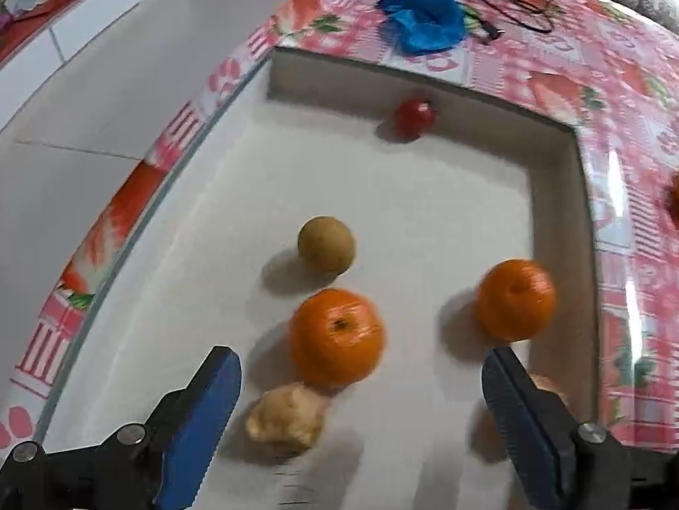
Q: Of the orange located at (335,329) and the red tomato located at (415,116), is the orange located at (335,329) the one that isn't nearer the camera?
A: no
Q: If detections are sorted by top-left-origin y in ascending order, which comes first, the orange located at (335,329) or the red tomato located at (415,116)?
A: the red tomato
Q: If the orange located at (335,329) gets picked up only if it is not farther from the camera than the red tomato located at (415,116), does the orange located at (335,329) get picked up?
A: yes
